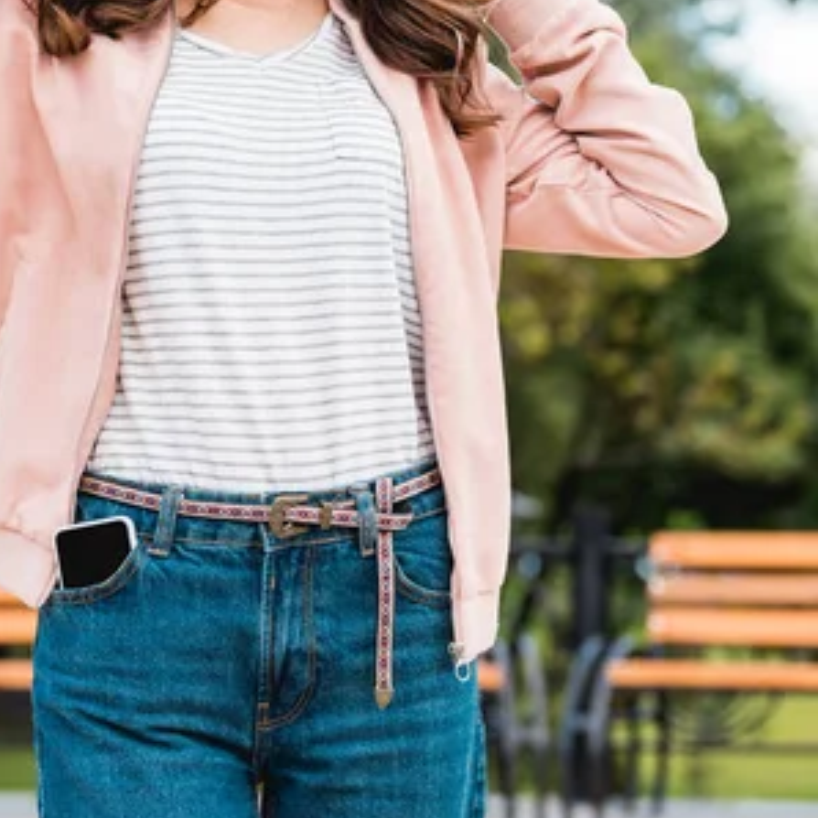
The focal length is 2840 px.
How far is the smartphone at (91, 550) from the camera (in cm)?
272.1
